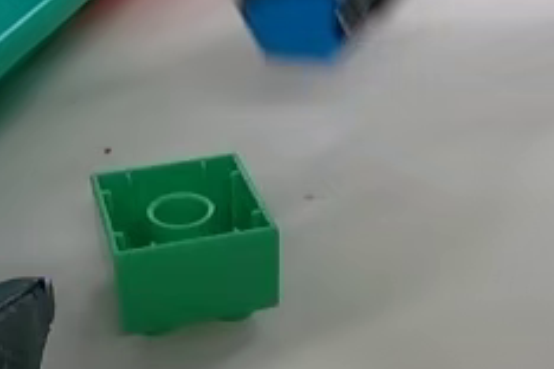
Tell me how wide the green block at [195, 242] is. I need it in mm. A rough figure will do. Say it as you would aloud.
thirty-one millimetres
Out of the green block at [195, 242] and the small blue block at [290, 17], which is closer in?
the green block
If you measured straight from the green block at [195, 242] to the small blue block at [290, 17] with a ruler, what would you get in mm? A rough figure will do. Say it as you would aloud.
eighty-nine millimetres
